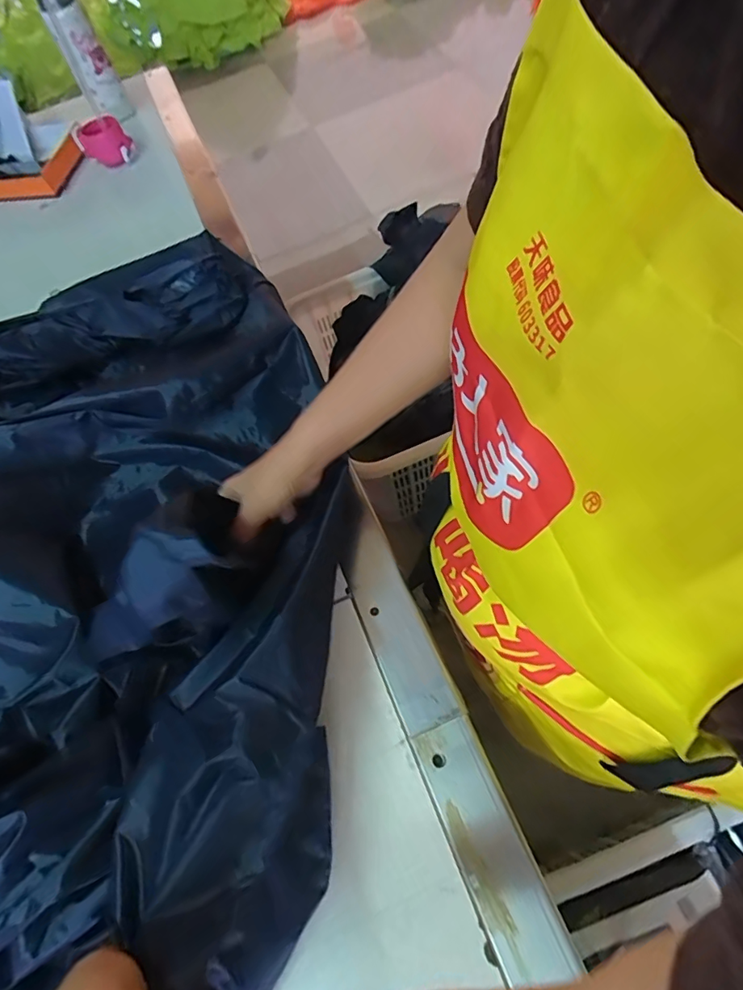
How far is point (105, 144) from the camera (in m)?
0.837
